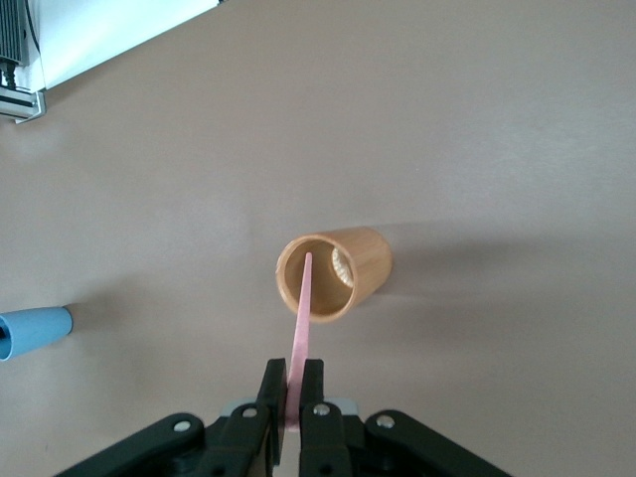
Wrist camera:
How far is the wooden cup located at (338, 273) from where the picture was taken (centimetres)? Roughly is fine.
46 centimetres
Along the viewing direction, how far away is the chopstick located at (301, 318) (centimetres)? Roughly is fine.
21 centimetres
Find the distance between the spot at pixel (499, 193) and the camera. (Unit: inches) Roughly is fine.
15 inches
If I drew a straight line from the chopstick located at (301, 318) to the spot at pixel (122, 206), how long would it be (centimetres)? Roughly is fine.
54 centimetres
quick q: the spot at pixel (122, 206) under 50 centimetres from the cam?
No
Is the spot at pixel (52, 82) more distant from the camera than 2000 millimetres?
No
